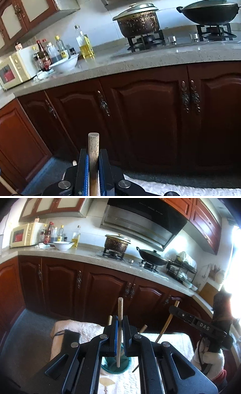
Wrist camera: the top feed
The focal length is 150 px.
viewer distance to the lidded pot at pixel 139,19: 68 cm
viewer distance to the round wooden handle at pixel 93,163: 11 cm
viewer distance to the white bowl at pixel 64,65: 81 cm
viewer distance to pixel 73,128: 97 cm
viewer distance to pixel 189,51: 51 cm
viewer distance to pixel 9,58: 107 cm
